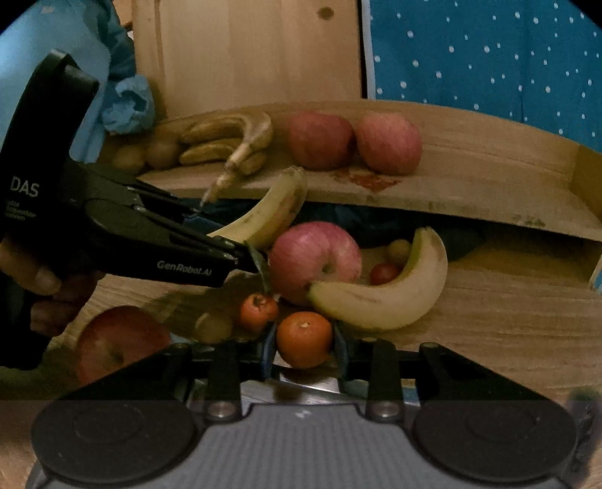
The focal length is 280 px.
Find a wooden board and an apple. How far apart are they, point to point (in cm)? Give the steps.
Wooden board: pixel (210, 55), depth ~ 29.1 cm
Apple: pixel (316, 250), depth ~ 18.0 cm
Gap across the image ~ 30.9 cm
Depth gap = 29.1 - 18.0 = 11.1 cm
Straight-line distance = sqrt(gap across the image**2 + depth gap**2) = sqrt(30.9**2 + 11.1**2) = 32.8 cm
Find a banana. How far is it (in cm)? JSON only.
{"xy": [394, 304], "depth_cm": 17.3}
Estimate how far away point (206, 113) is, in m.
0.318
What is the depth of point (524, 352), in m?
0.152
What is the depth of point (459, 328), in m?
0.182
